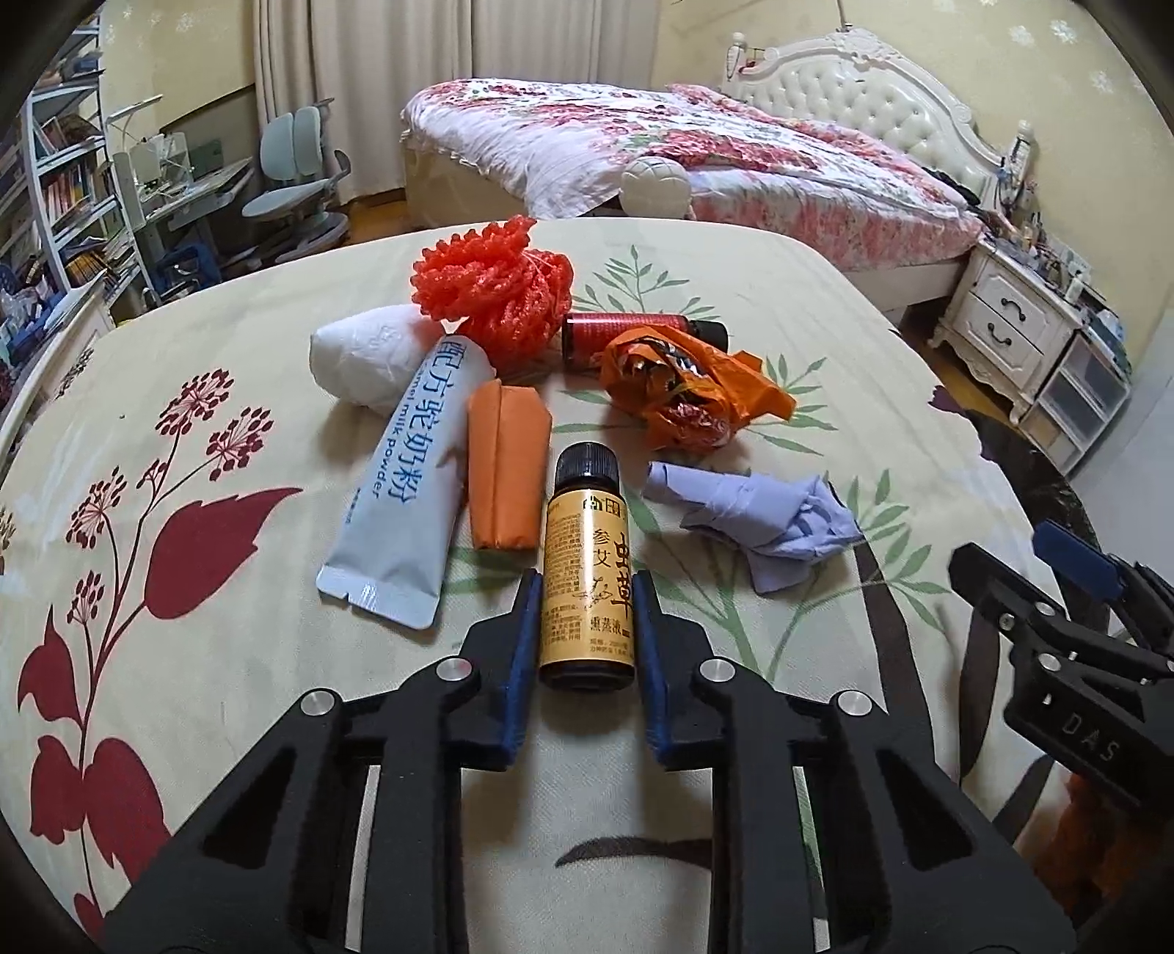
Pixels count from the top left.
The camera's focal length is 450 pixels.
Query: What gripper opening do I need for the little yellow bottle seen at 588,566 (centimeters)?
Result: 2.2 centimeters.
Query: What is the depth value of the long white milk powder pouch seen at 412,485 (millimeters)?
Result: 126 millimeters.
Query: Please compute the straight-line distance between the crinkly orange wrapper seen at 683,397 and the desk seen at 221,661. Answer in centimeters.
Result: 17.3 centimeters.
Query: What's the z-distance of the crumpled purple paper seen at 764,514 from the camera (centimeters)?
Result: 12.3 centimeters.
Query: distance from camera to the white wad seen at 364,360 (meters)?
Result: 0.141 meters.
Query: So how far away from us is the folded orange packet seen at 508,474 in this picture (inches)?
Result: 5.2 inches.
